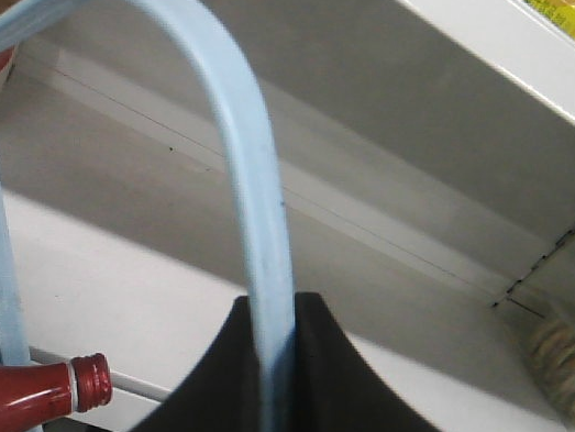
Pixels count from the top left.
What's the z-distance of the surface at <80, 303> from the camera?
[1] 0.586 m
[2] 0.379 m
2
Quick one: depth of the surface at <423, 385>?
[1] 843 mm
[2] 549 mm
2
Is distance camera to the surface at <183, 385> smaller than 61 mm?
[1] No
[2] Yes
1
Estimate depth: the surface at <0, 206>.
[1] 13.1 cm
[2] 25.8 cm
2
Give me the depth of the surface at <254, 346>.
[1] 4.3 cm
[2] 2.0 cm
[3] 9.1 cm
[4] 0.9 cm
3
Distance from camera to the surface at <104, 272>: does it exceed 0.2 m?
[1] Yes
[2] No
1
